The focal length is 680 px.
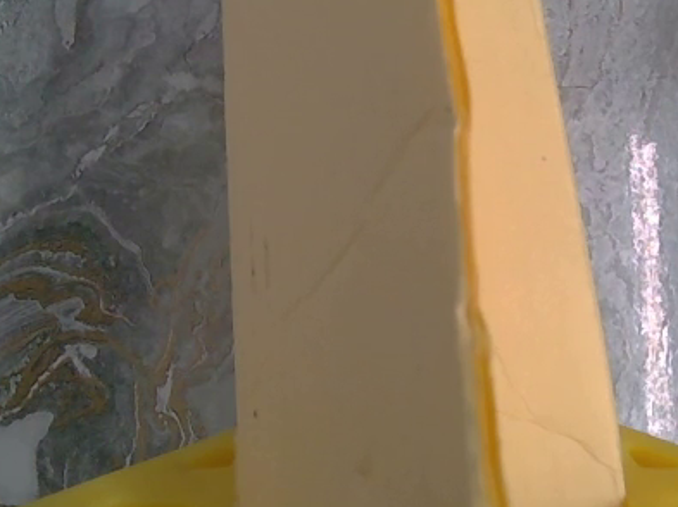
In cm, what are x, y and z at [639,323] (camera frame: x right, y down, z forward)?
(8.3, 2.0, 18.0)

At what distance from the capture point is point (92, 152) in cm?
19.0

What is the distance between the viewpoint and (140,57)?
19.6cm

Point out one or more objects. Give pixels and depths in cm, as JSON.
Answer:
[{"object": "box", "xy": [363, 231], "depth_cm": 6.8}]

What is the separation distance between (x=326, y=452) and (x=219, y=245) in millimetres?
125

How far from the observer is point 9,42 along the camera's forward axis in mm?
197

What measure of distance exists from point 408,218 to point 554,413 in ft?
0.077

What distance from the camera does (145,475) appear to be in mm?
81

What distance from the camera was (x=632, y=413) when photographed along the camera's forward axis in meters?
0.175

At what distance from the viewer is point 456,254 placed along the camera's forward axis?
2.48 inches

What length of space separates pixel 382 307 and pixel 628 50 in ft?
0.568

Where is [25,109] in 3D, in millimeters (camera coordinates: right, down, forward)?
(-85, -39, 193)

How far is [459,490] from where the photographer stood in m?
0.058

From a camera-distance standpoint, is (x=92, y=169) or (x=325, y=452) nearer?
(x=325, y=452)

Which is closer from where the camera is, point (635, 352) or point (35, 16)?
point (635, 352)

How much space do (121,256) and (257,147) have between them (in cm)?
11.6

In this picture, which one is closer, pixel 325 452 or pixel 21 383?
pixel 325 452

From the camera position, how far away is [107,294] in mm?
181
